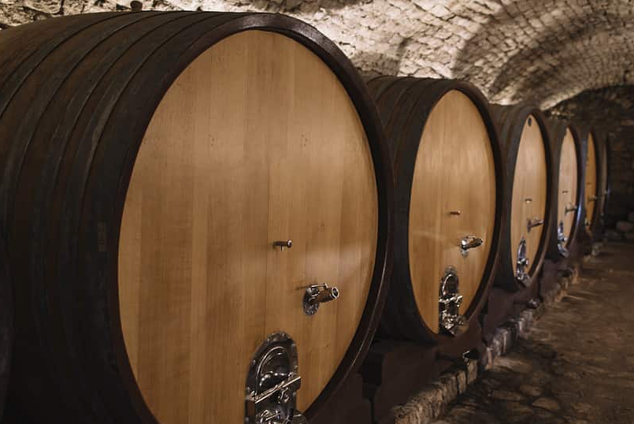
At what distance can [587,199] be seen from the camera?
7168 millimetres

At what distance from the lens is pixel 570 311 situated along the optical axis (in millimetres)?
5641

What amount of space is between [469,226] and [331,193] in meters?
1.28

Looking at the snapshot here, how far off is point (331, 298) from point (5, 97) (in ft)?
3.10

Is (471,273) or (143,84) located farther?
(471,273)

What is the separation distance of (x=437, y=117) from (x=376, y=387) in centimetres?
112

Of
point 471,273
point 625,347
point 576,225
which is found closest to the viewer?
point 471,273

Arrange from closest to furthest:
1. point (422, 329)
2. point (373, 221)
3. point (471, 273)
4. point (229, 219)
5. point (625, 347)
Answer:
1. point (229, 219)
2. point (373, 221)
3. point (422, 329)
4. point (471, 273)
5. point (625, 347)

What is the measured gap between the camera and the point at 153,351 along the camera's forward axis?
135 centimetres

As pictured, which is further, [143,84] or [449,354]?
[449,354]

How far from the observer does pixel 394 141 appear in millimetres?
2427

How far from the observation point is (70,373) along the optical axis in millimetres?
1227

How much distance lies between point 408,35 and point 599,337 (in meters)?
3.12

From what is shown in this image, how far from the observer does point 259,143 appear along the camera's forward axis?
5.25ft

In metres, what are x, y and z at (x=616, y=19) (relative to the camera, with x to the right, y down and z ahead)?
(3.80, -2.45, 8.17)

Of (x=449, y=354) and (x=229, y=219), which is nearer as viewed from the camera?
(x=229, y=219)

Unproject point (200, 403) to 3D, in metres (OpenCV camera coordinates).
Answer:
(-0.27, 0.44, 1.49)

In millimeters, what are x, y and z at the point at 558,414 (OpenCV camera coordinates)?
(1252, 1046, 3283)

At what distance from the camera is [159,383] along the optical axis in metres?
1.37

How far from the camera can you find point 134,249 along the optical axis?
1.28 m

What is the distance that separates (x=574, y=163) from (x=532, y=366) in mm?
2365

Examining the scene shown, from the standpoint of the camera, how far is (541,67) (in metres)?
10.2

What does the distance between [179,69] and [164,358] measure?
595 millimetres
